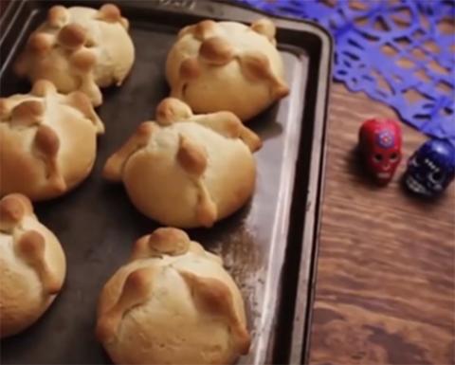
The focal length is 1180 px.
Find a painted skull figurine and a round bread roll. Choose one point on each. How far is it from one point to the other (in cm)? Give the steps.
Painted skull figurine: pixel (381, 148), depth: about 82.5 cm
Round bread roll: pixel (187, 166), depth: about 74.6 cm
Offset across the image: about 13.4 cm
Depth offset = 82.5 - 74.6 = 7.9 cm
Total distance = sqrt(offset across the image^2 + depth offset^2) = sqrt(13.4^2 + 7.9^2) = 15.6 cm
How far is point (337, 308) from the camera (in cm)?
77.4
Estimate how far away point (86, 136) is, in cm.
77.8
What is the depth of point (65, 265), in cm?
73.8
